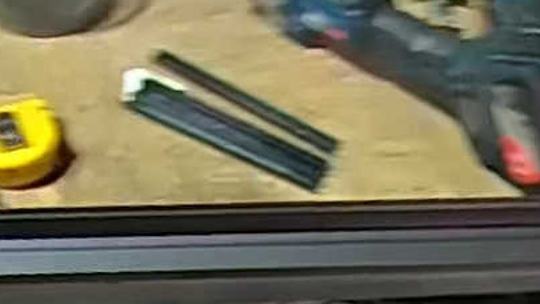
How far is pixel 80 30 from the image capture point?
86.5 centimetres

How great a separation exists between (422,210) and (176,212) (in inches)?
7.45

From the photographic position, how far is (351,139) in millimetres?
792

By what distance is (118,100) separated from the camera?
79.6 centimetres

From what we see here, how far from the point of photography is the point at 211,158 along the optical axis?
766 mm

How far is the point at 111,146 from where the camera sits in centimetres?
77.1

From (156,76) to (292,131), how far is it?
12.3 cm

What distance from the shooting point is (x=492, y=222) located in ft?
2.53

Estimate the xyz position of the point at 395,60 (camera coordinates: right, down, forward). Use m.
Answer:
(0.099, -0.072, 0.793)

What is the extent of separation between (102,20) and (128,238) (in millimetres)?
204

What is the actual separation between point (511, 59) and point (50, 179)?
34.7cm

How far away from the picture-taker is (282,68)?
0.84 m

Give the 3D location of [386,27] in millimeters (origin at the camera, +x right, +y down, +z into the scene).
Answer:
(91, -97, 787)

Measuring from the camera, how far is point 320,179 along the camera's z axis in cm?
76.5

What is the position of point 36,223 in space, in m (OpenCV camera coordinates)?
(-0.175, 0.054, 0.742)

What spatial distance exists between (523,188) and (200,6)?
34.0 cm

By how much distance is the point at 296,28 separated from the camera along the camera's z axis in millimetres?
838

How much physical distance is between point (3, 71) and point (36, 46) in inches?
1.50
